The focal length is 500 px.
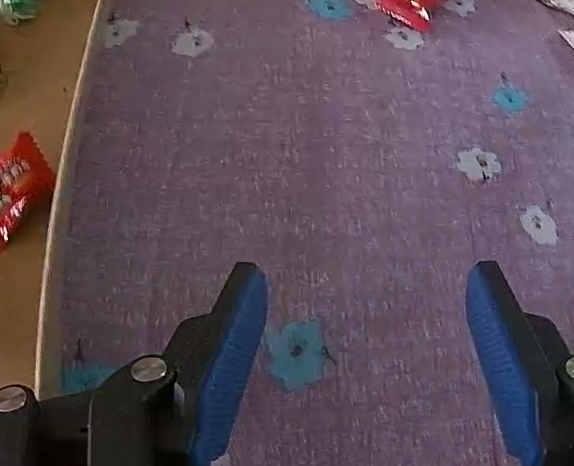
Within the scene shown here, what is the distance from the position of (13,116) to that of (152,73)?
0.217ft

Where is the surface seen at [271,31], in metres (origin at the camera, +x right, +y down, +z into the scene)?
(-0.009, -0.096, 0.225)

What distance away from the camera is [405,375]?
164 mm

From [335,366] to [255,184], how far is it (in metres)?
0.074

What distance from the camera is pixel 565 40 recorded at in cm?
25.1

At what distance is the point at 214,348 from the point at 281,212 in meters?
0.100

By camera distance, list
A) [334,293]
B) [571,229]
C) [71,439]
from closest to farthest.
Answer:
[71,439]
[334,293]
[571,229]

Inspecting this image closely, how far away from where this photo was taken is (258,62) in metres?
0.216

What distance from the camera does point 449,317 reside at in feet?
0.571

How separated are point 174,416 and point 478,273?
0.242ft

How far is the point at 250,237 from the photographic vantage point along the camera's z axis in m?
0.180

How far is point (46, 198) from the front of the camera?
6.73 inches

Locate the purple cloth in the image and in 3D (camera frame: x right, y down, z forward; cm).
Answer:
(356, 180), at (2.8, -2.1, 19.5)

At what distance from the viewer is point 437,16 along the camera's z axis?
9.66 inches

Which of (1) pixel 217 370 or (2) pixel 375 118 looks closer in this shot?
(1) pixel 217 370

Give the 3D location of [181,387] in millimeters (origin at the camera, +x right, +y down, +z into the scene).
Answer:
(-19, 27, 81)

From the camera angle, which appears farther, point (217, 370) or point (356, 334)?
point (356, 334)

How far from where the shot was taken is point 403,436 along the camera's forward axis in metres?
0.155
